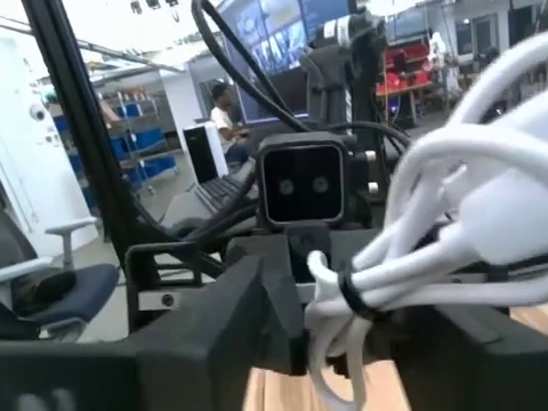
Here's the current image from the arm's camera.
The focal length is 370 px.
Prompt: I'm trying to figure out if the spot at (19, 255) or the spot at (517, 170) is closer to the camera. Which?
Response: spot at (517, 170)

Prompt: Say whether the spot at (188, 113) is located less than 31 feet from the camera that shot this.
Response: yes

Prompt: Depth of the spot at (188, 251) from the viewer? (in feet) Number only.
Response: 0.6

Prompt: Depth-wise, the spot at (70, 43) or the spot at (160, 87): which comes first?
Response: spot at (70, 43)

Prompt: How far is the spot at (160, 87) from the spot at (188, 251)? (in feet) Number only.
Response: 17.5

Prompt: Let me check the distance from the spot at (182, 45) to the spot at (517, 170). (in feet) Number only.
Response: 18.1

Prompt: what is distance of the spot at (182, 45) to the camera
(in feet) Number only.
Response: 16.3

